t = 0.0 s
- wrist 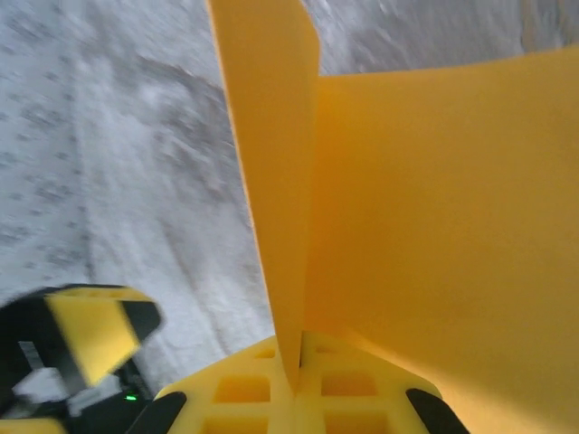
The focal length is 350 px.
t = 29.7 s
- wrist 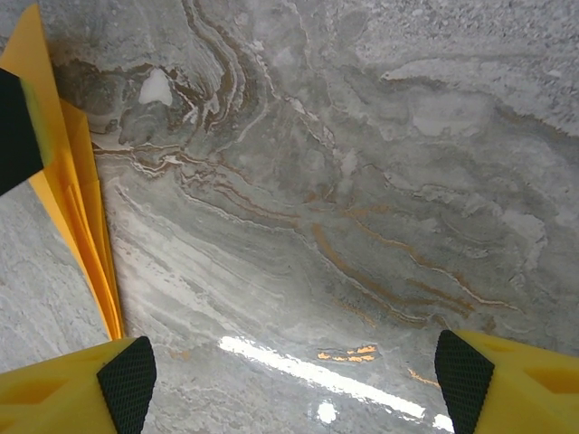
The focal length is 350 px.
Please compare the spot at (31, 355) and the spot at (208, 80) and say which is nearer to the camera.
spot at (208, 80)
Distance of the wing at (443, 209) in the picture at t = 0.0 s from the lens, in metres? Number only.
0.088
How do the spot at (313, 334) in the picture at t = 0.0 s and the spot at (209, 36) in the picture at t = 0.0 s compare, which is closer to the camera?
spot at (313, 334) in the picture at t = 0.0 s
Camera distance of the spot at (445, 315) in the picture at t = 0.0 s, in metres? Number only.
0.092
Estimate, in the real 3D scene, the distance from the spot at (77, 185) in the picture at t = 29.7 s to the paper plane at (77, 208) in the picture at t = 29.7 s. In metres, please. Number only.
0.012
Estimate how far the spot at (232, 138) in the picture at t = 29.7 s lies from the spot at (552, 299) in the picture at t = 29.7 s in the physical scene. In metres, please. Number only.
0.129
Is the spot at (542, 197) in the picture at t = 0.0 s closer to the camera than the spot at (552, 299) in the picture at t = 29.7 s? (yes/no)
yes
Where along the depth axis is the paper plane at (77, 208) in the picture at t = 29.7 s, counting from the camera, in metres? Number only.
0.182
